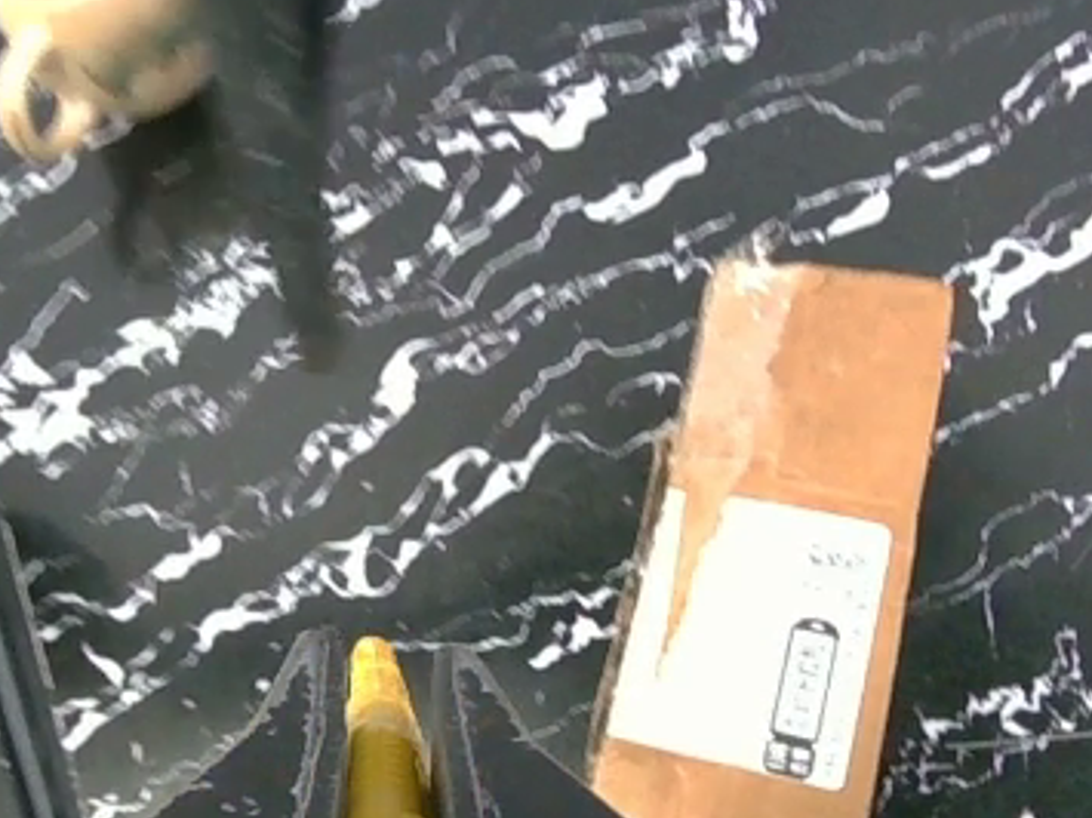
the label at (755, 690) width across (cm): 6.3
